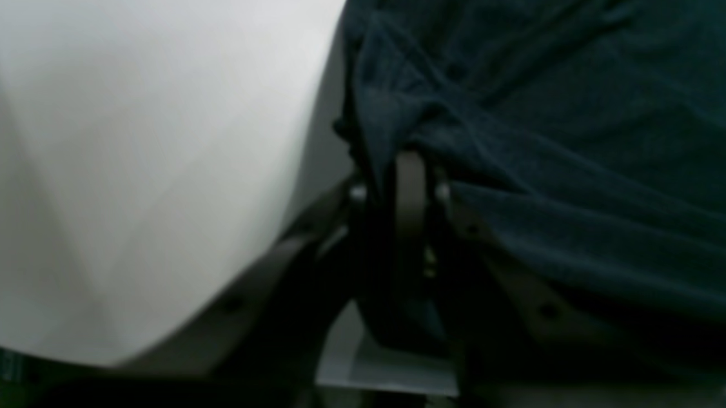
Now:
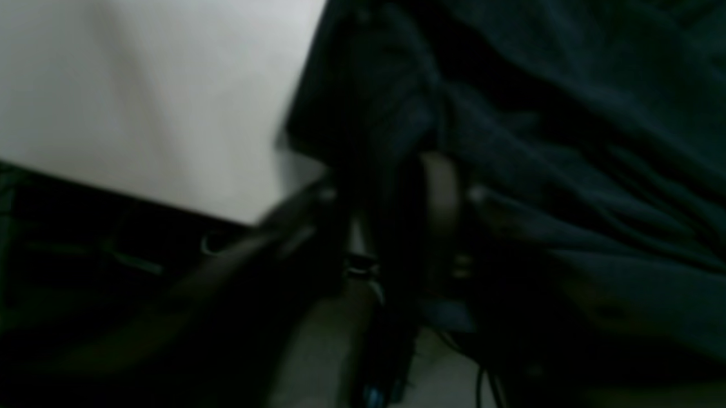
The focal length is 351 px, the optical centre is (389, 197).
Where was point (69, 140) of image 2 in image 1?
[34, 330]
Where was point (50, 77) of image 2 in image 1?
[18, 287]
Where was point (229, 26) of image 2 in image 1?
[151, 225]
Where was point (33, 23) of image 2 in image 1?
[5, 251]
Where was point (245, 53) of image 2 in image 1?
[165, 242]
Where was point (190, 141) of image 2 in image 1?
[125, 316]
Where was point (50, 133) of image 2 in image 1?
[19, 328]
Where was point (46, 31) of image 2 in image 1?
[14, 255]
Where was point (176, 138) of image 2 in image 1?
[114, 316]
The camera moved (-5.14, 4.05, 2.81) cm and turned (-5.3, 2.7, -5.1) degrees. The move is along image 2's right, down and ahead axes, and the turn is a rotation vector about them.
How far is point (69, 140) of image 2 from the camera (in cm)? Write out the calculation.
In image 1: (34, 330)
Lens distortion: too large to triangulate
Depth by eye ≈ 9.3 cm
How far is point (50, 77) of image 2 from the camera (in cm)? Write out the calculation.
In image 1: (18, 287)
Lens distortion: too large to triangulate
Depth by eye ≈ 9.0 cm
